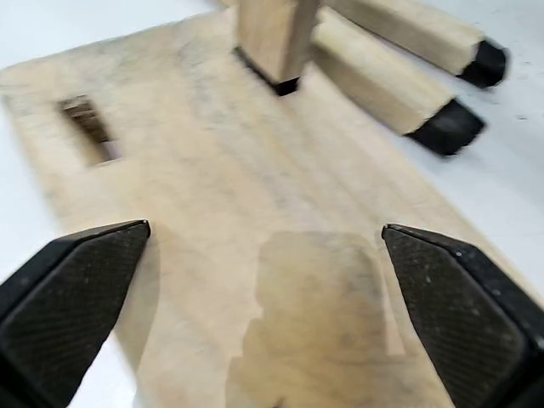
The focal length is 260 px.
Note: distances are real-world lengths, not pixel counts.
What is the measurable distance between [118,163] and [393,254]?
0.112 m

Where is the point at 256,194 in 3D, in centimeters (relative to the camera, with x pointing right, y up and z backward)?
(-0.7, 1.0, -10.9)

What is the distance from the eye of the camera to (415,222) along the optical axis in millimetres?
114

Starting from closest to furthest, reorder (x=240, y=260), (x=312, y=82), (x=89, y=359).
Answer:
(x=89, y=359)
(x=240, y=260)
(x=312, y=82)

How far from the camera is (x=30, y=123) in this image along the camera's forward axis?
10.7 centimetres

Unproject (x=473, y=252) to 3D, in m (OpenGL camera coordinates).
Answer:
(0.049, -0.009, -0.064)

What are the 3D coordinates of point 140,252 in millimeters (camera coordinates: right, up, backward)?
(-43, -11, -84)

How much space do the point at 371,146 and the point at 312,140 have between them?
0.100 feet

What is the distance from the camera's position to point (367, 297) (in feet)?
0.323

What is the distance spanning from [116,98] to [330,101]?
10.4cm

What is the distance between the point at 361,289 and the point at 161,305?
7.4cm

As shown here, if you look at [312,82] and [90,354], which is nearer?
[90,354]

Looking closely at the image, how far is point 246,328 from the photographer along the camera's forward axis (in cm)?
8.9

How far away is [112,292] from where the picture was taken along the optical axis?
7.8 cm

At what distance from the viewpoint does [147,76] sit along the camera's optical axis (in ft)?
0.412

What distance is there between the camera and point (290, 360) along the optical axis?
0.285ft

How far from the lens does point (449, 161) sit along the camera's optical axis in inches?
6.42

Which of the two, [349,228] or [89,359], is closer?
[89,359]

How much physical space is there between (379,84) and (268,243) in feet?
0.399

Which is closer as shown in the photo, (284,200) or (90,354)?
(90,354)

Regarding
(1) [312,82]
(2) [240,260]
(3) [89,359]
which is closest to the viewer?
(3) [89,359]

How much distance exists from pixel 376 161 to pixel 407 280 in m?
0.063

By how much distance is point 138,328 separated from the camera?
0.281ft
